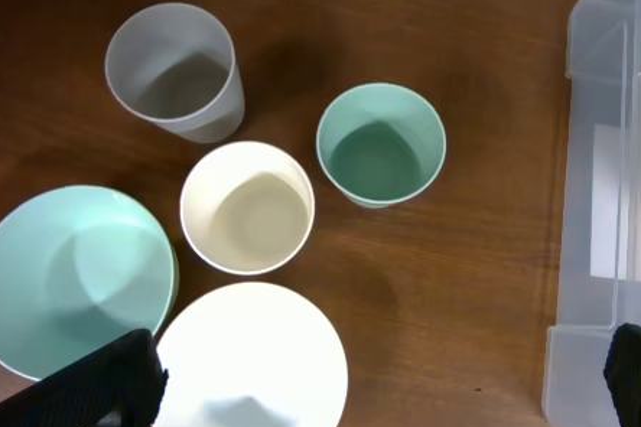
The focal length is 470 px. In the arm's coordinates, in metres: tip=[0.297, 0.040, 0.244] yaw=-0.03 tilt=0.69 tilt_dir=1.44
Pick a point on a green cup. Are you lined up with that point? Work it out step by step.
Green cup: at (380, 129)
Going straight down, the gripper lands at: (359, 311)
Error right in the picture ≈ 0.012 m
Error up in the picture ≈ 0.133 m
Picture right, in the arm's axes = (cos(yaw), sin(yaw)) = (cos(-0.03), sin(-0.03)) = (1.000, -0.030)
Picture up, in the arm's axes = (-sin(yaw), cos(yaw)) = (0.030, 1.000)
Move = error right × picture right + error up × picture up = 0.012 × (1.000, -0.030) + 0.133 × (0.030, 1.000) = (0.016, 0.133) m
Target = tip + move = (0.297, 0.040) + (0.016, 0.133) = (0.313, 0.173) m
Length of the move = √(0.016² + 0.133²) = 0.134 m
Lined up (within 0.02 m)? 0.134 ≥ 0.02, so no
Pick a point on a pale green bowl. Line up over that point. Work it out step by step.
Pale green bowl: at (75, 264)
Going straight down, the gripper lands at: (359, 311)
Error right in the picture ≈ -0.203 m
Error up in the picture ≈ 0.030 m
Picture right, in the arm's axes = (cos(yaw), sin(yaw)) = (cos(-0.03), sin(-0.03)) = (1.000, -0.030)
Picture up, in the arm's axes = (-sin(yaw), cos(yaw)) = (0.030, 1.000)
Move = error right × picture right + error up × picture up = -0.203 × (1.000, -0.030) + 0.030 × (0.030, 1.000) = (-0.202, 0.036) m
Target = tip + move = (0.297, 0.040) + (-0.202, 0.036) = (0.095, 0.076) m
Length of the move = √((-0.202)² + 0.036²) = 0.205 m
Lined up already (within 0.02 m)? 0.205 ≥ 0.02, so no
